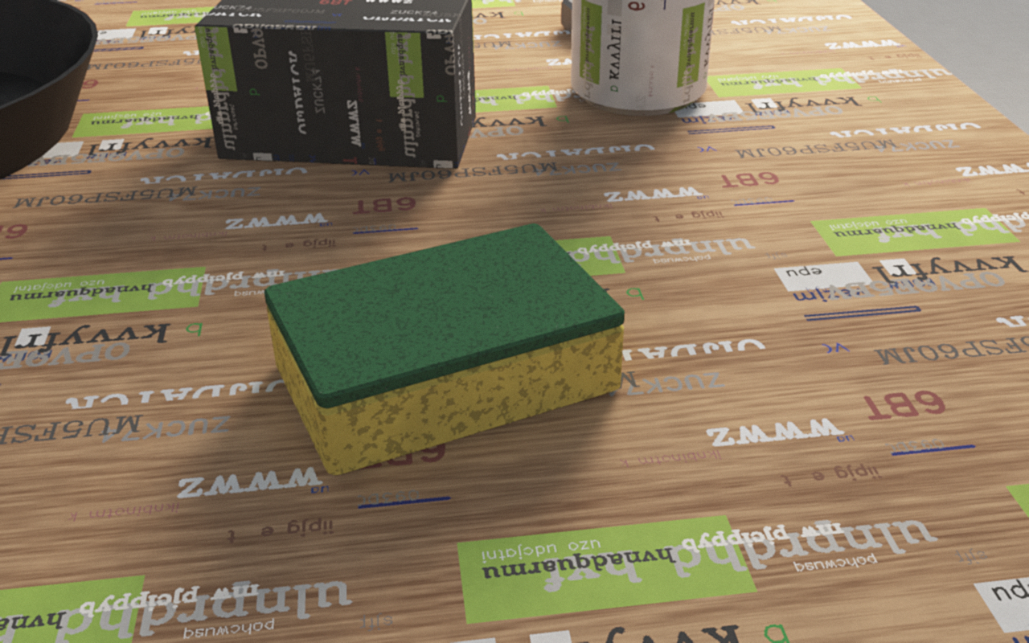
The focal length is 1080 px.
Input: Give the range difference of the box at (340, 80) relative to the sponge at (441, 344). Reply in plain English.
Output: Estimated 16.8cm.
Input: Give the range difference of the spot at (280, 217) relative to the spot at (266, 392). Reply in plain English.
Output: Estimated 11.2cm.
Input: Give the range difference of the spot at (291, 58) relative to the spot at (525, 318). Reply in plain English.
Output: Estimated 15.2cm.
